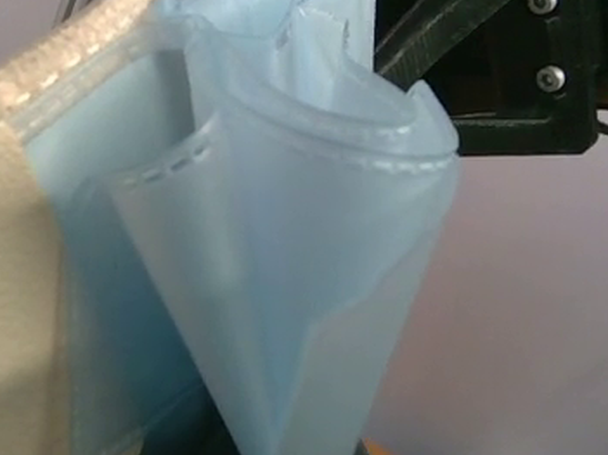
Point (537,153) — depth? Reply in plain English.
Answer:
The camera sees point (537,153) at a depth of 0.182 m.
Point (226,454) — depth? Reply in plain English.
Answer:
The camera sees point (226,454) at a depth of 0.072 m.
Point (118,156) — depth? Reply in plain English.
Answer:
The camera sees point (118,156) at a depth of 0.074 m.
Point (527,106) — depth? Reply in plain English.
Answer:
The camera sees point (527,106) at a depth of 0.183 m.
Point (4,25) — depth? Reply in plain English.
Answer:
The camera sees point (4,25) at a depth of 0.780 m.
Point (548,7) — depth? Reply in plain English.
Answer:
The camera sees point (548,7) at a depth of 0.169 m.
